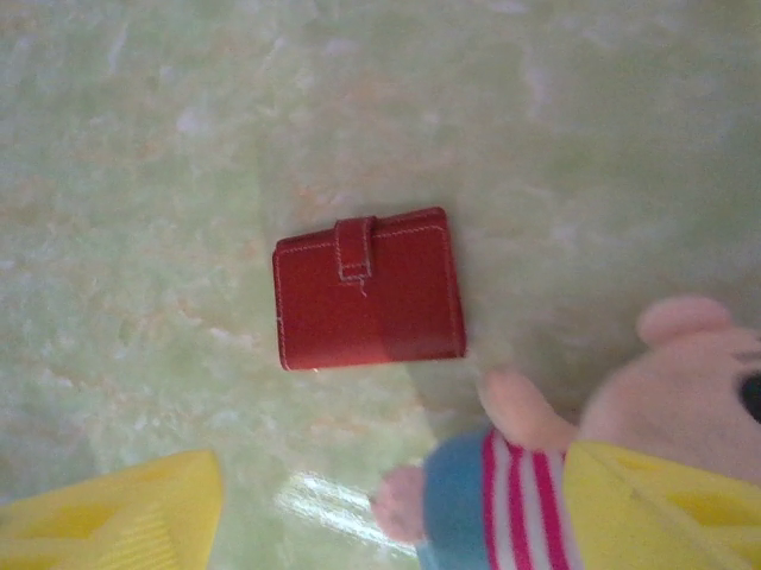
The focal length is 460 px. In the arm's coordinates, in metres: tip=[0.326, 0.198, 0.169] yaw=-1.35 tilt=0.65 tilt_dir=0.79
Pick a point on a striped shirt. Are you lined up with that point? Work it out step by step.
Striped shirt: pixel (529, 537)
Spot straight below the gripper: (486, 397)
Gap right in the picture ≈ 0.016 m
Gap up in the picture ≈ -0.046 m
Picture right, in the arm's axes = (cos(yaw), sin(yaw)) = (cos(-1.35), sin(-1.35)) = (0.219, -0.976)
Picture up, in the arm's axes = (-sin(yaw), cos(yaw)) = (0.976, 0.219)
Move = gap right × picture right + gap up × picture up = 0.016 × (0.219, -0.976) + (-0.046) × (0.976, 0.219) = (-0.041, -0.026) m
New position = tip + move = (0.326, 0.198) + (-0.041, -0.026) = (0.285, 0.172) m
Distance to move = √((-0.041)² + (-0.026)²) = 0.049 m
Lined up (within 0.02 m)? 0.049 ≥ 0.02, so no
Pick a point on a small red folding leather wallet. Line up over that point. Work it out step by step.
Small red folding leather wallet: pixel (369, 296)
Spot straight below the gripper: (486, 397)
Gap right in the picture ≈ -0.064 m
Gap up in the picture ≈ 0.046 m
Picture right, in the arm's axes = (cos(yaw), sin(yaw)) = (cos(-1.35), sin(-1.35)) = (0.219, -0.976)
Picture up, in the arm's axes = (-sin(yaw), cos(yaw)) = (0.976, 0.219)
Move = gap right × picture right + gap up × picture up = -0.064 × (0.219, -0.976) + 0.046 × (0.976, 0.219) = (0.031, 0.073) m
New position = tip + move = (0.326, 0.198) + (0.031, 0.073) = (0.357, 0.271) m
Distance to move = √(0.031² + 0.073²) = 0.079 m
Already lined up (within 0.02 m)? 0.079 ≥ 0.02, so no
